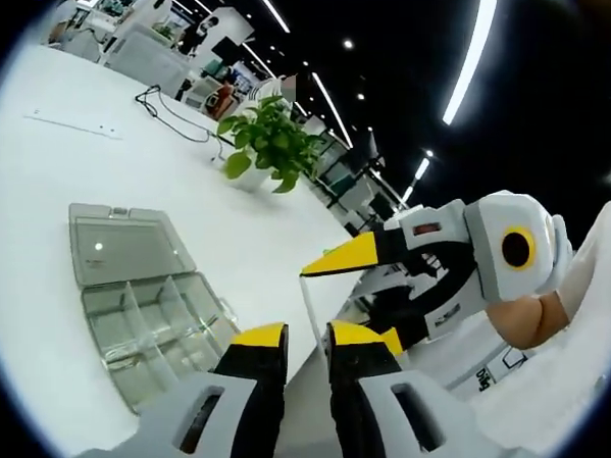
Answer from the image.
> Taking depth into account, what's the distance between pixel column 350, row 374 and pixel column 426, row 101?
approx. 151.1 inches
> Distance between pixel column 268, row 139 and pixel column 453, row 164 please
approx. 162.4 inches
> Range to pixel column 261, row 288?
approx. 15.7 inches
